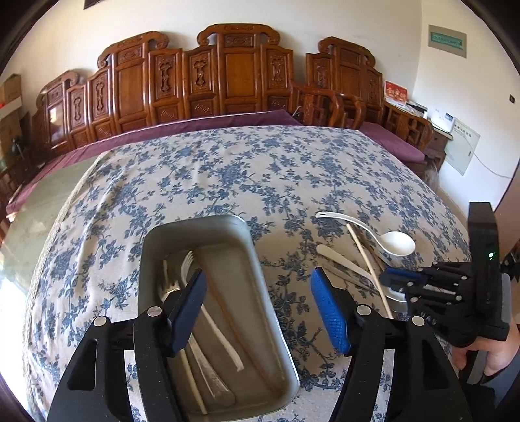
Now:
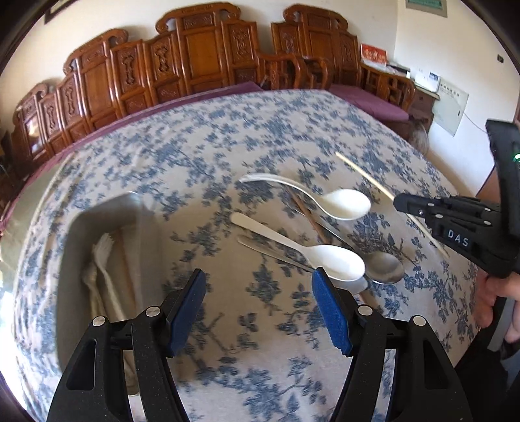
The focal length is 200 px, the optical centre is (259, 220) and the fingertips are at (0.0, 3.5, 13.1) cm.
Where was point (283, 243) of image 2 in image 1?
[357, 272]
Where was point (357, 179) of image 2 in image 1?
[399, 223]
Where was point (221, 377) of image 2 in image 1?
[321, 381]
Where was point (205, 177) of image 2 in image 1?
[282, 208]
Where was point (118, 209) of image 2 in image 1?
[208, 229]
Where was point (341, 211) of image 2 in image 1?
[394, 248]
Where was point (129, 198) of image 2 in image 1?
[225, 221]
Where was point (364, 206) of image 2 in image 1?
[410, 246]
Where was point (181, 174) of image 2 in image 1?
[255, 200]
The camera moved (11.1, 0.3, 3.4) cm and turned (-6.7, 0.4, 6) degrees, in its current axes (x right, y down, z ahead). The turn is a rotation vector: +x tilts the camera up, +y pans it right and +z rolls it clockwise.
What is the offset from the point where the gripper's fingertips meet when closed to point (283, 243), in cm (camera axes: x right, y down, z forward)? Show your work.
In image 1: (357, 272)
Lens distortion: too large to triangulate
Estimated depth ≈ 21.0 cm
Right of the camera = (x - centre x) × depth / focal length = (283 - 259) × 21.0 / 200 = 2.5 cm
Down from the camera = (y - centre y) × depth / focal length = (243 - 220) × 21.0 / 200 = 2.4 cm
Offset = (right, down, depth) - fingertips = (2.5, 2.4, 21.0) - (0.0, 3.5, 13.1) = (2.5, -1.1, 7.9) cm
Between the fingers? no
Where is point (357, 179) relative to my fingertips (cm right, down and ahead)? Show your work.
In image 1: (399, 223)
Lens distortion: too large to triangulate
Estimated depth ≈ 28.0 cm
Right of the camera ≈ 15.3 cm
Down from the camera ≈ -6.4 cm
Offset = (right, down, depth) - fingertips = (15.3, -6.4, 28.0) - (0.0, 3.5, 13.1) = (15.3, -9.9, 14.9) cm
Between the fingers? no
